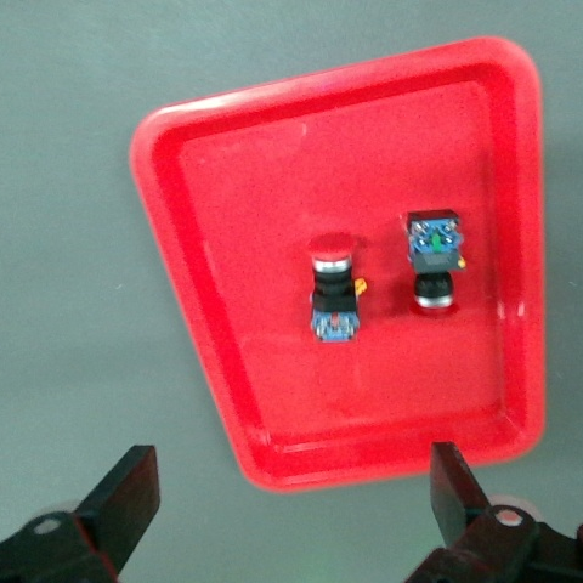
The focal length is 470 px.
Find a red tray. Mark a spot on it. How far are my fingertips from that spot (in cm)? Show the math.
Where the fingertips would meet: at (296, 474), depth ≈ 16.4 cm
Red tray: at (247, 173), depth ≈ 33.8 cm
Ahead = object depth − fingertip depth = 33.8 − 16.4 = 17.4 cm
Right of the fingertips ≈ -4.6 cm
Down from the fingertips ≈ -15.1 cm
Straight-line distance = √(ahead² + right² + down²) = √(17.4² + (-4.6)² + (-15.1)²) = 23.5 cm
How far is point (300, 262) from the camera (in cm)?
36.7
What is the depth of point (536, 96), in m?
0.288
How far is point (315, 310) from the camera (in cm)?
35.2
